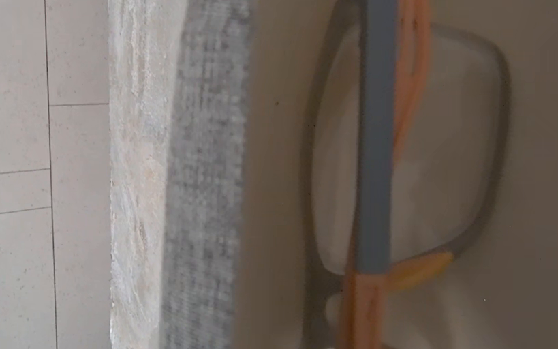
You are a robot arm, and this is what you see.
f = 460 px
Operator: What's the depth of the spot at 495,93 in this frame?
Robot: Around 14.5 centimeters.
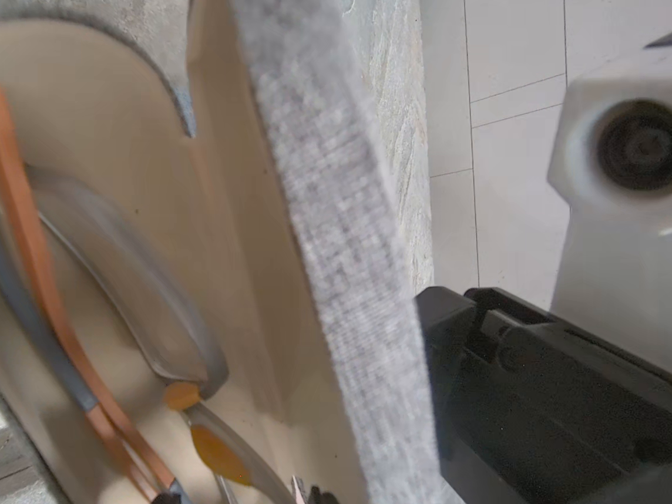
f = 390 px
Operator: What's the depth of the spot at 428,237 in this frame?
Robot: Around 66.1 centimeters.
